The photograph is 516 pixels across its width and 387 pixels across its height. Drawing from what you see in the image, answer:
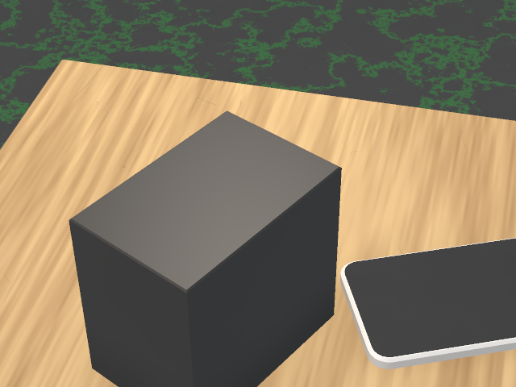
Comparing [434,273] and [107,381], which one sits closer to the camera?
[107,381]

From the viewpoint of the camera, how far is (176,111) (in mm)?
713

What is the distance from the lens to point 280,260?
503mm

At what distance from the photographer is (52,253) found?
61.3cm

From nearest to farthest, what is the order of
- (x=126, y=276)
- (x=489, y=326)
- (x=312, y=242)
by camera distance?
(x=126, y=276) < (x=312, y=242) < (x=489, y=326)

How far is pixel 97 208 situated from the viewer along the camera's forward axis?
490mm

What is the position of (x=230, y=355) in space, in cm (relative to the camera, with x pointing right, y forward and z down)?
(-1.3, 50.3, 7.3)

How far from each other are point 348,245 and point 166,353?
161 mm

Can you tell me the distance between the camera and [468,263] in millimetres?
593

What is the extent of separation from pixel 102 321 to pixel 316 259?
4.12 inches

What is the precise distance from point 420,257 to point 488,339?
0.065m

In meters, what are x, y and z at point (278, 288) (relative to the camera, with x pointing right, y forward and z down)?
(0.009, 0.513, 0.044)

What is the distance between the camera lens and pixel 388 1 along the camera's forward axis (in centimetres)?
217.3

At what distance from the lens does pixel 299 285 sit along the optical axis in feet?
1.735

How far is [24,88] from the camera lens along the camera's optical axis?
1956 millimetres

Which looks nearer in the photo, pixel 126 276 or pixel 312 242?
pixel 126 276

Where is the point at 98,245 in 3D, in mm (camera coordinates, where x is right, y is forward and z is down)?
(-69, 479, 22)

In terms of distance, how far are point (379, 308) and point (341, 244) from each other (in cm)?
5.9

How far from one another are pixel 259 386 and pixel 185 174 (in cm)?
11.3

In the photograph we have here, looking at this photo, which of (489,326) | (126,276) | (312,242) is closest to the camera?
(126,276)

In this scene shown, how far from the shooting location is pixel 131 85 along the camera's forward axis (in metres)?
0.736

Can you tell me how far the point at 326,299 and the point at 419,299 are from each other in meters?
0.050
